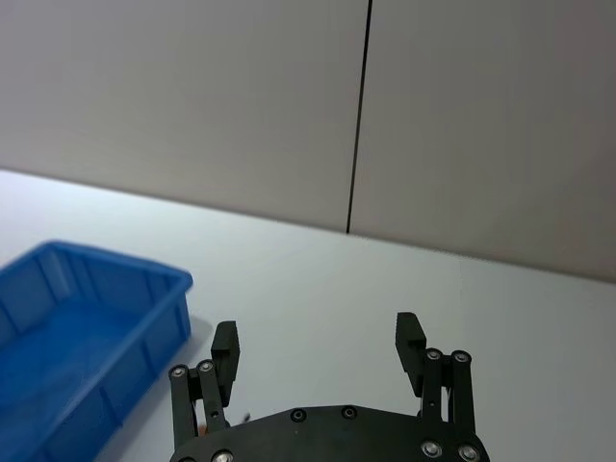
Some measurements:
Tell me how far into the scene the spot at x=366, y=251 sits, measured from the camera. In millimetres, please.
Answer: 516 mm
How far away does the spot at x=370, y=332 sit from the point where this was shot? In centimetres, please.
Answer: 39.7 cm
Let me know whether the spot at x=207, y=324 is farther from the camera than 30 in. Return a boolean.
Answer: False
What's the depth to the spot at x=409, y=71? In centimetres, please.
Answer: 42.9 cm
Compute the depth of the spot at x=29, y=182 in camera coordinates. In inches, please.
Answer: 26.2 in
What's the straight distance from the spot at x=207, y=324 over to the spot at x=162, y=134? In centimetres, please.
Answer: 32.4 cm
